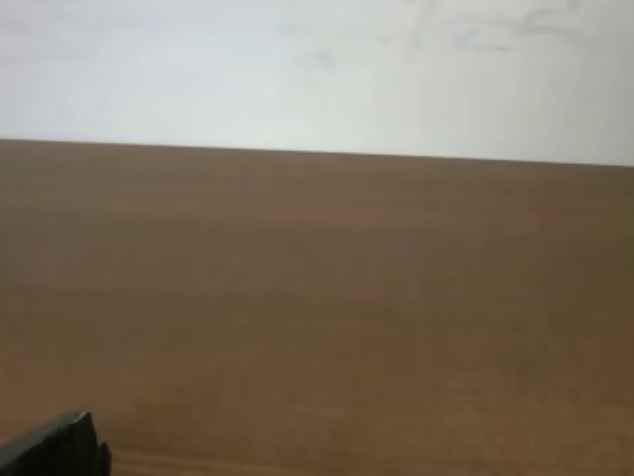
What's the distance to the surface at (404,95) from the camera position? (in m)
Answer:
0.591 m
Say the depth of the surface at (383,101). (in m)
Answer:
0.597 m
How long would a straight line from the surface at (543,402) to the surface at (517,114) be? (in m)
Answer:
0.342 m
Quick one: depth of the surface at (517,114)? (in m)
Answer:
0.583 m
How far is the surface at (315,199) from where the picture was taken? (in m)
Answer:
0.544 m
